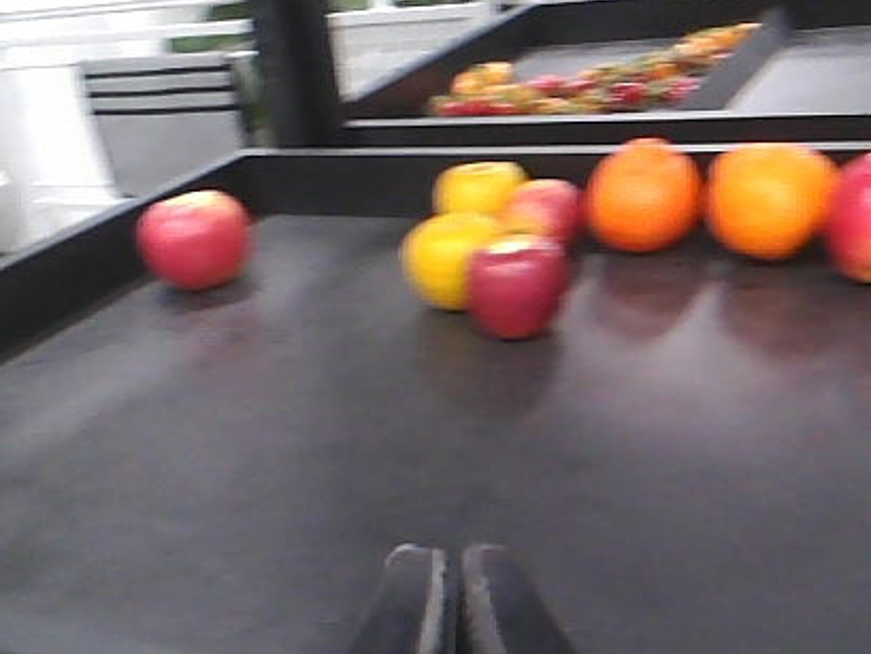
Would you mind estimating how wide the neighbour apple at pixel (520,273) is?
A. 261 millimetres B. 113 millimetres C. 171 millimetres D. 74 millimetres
D
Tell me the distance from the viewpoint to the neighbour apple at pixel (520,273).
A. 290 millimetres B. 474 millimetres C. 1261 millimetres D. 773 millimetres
D
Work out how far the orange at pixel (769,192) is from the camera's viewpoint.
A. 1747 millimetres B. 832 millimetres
B
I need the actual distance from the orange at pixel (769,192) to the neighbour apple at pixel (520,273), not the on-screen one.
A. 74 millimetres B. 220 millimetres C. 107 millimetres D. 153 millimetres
B
